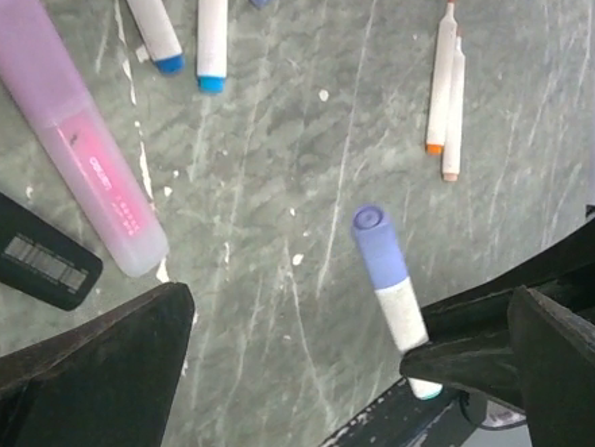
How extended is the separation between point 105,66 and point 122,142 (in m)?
0.031

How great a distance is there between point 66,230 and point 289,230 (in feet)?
0.408

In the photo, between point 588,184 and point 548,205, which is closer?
point 548,205

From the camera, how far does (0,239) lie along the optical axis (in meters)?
0.212

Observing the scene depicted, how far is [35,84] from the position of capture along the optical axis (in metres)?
0.210

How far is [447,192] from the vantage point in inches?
17.77

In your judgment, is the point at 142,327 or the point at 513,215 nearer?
the point at 142,327

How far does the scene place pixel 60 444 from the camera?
0.093 m

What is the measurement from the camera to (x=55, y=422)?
0.302 feet

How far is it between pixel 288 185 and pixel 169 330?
0.194m

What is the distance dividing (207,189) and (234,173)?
18mm

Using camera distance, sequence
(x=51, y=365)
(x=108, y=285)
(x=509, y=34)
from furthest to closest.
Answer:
1. (x=509, y=34)
2. (x=108, y=285)
3. (x=51, y=365)

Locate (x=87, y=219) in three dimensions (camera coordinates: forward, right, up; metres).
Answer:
(0.248, -0.084, 0.002)

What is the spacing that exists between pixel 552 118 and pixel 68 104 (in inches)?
20.03

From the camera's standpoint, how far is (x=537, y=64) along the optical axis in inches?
21.06

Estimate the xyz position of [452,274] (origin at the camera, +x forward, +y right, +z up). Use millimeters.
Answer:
(479, 131, -43)

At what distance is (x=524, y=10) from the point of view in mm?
495

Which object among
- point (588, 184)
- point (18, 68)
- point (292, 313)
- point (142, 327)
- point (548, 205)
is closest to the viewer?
point (142, 327)

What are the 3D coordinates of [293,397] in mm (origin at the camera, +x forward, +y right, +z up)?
(358, -2, -106)

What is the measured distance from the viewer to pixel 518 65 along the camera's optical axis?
1.653 ft

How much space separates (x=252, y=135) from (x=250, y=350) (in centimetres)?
11.7

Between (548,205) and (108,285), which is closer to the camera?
(108,285)

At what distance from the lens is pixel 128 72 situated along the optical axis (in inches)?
9.84
